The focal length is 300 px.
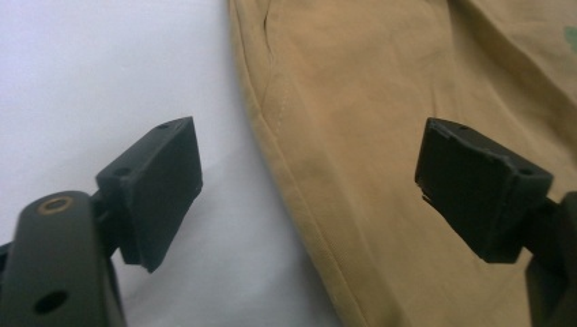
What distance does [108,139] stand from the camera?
124mm

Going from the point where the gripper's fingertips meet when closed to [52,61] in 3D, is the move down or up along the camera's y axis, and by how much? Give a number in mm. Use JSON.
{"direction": "up", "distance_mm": 40}

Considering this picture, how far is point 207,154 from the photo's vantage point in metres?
0.14

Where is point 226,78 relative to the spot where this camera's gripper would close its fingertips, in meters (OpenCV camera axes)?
(-0.035, -0.037, 0.036)

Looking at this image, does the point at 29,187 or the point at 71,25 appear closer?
the point at 29,187

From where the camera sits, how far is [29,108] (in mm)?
121

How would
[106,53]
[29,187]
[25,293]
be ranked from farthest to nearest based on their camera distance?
[106,53], [29,187], [25,293]

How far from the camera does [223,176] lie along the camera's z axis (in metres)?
0.14

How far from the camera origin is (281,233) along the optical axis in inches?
4.87

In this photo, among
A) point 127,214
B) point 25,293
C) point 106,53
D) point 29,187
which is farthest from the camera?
point 106,53

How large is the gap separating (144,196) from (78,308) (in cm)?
3.1

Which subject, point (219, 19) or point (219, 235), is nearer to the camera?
point (219, 235)

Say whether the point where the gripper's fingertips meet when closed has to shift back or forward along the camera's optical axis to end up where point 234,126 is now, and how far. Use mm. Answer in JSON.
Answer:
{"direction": "forward", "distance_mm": 29}

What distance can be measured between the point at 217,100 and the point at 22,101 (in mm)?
78

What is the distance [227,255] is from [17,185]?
0.272 ft

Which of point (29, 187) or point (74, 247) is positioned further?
point (29, 187)

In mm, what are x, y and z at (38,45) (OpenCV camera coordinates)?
(-111, -53, 130)

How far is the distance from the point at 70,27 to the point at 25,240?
0.12 m

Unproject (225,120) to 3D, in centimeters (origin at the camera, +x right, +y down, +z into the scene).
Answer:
(-2.9, -2.0, 13.7)

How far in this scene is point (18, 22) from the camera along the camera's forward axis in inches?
5.18

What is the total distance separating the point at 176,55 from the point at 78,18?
0.05 meters

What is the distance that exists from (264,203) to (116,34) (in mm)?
108

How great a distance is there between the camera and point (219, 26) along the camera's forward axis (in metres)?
0.15

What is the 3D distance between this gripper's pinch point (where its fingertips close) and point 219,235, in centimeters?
5.3

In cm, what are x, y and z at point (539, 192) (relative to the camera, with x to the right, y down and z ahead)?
(5.8, 0.7, 6.8)

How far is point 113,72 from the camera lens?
13.5cm

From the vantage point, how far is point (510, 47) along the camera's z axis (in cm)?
20.8
